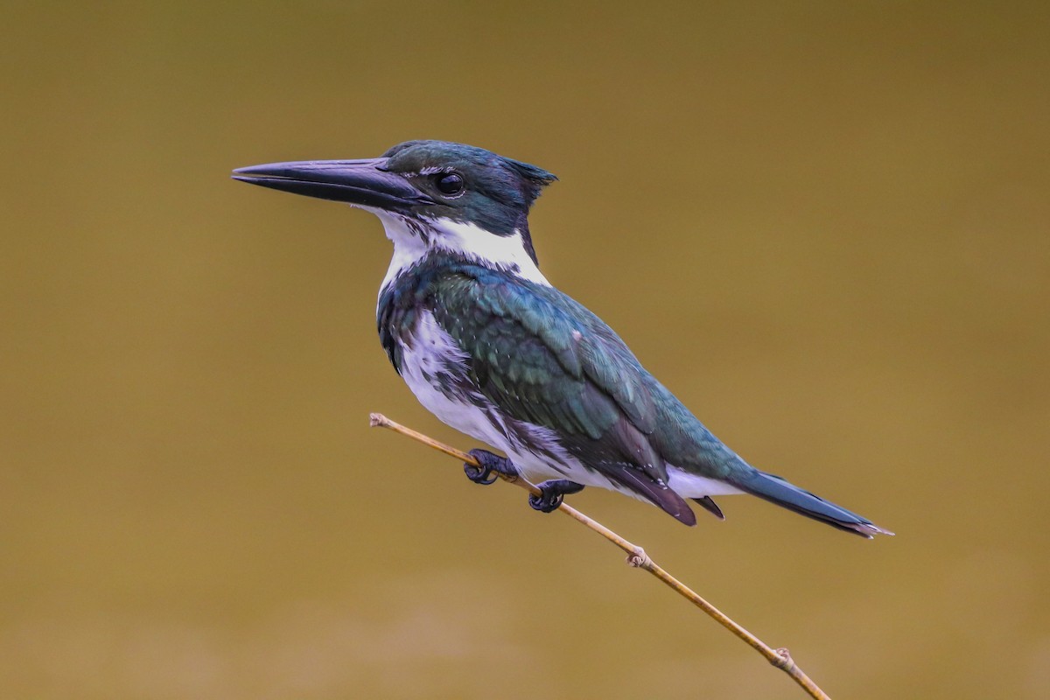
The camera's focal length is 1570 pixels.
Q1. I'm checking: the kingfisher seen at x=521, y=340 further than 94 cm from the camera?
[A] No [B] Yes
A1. A

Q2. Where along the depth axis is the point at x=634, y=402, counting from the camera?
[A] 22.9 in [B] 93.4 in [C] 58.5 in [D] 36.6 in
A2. A

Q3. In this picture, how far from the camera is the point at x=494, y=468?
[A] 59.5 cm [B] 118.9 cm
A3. A

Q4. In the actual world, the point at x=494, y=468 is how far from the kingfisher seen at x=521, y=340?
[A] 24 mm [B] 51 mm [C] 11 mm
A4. B

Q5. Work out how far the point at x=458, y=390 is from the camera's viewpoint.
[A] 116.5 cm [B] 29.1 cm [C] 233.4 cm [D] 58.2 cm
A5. D

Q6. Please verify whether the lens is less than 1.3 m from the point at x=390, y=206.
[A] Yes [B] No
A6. A

